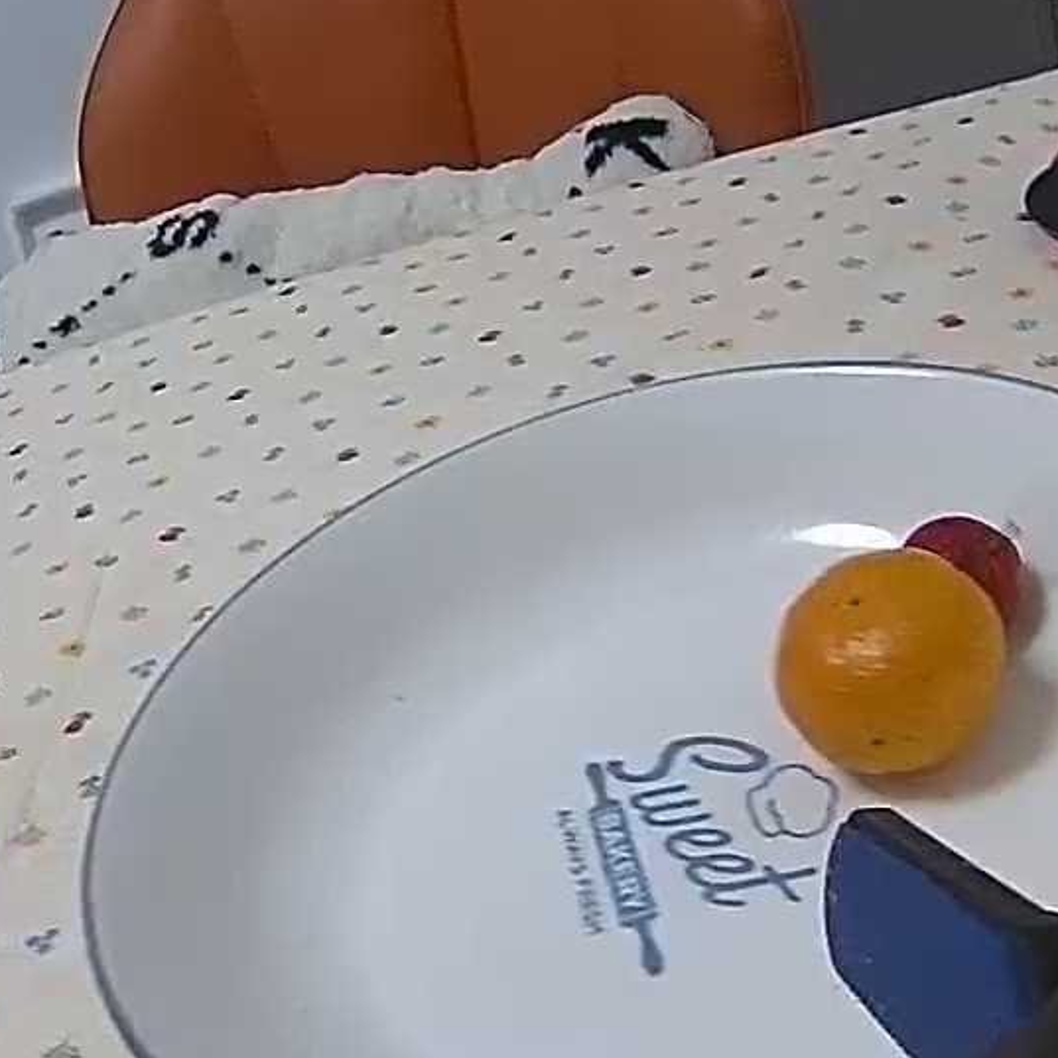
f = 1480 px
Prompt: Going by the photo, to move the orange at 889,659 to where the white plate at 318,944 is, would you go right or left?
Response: Left.

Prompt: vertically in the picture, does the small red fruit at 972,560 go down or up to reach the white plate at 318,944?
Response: Down.

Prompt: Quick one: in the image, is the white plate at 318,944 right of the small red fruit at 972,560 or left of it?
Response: Left.

